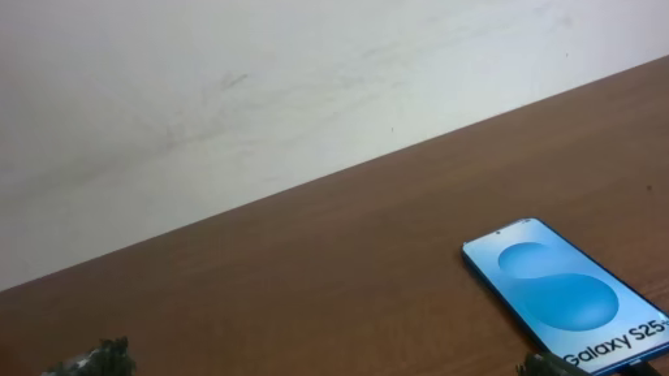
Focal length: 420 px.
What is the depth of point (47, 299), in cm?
59.1
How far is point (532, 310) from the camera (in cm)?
30.1
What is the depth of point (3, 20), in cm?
49.3
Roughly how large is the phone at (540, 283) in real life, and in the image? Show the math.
Actual size ≈ 15.7 cm
Opposite edges: (479, 238), (643, 359)
Apparent size = √((643 - 479)² + (359 - 238)²) = 204 px
